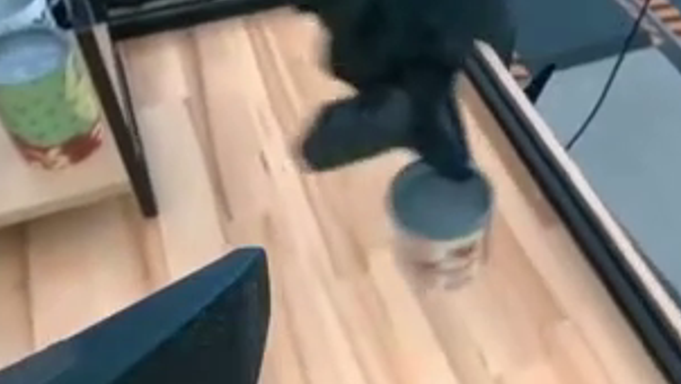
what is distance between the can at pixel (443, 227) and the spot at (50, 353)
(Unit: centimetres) Approx. 36.1 centimeters
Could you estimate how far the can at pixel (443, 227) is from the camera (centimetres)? Approx. 42.9 centimeters
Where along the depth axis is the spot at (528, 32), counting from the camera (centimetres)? Approx. 200.9 centimeters
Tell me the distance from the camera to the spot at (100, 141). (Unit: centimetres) Approx. 58.9 centimeters
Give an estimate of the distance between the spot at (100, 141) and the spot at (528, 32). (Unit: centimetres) Approx. 164.3 centimeters
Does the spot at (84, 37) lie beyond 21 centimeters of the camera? Yes
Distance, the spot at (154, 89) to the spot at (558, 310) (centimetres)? Approx. 41.2 centimeters
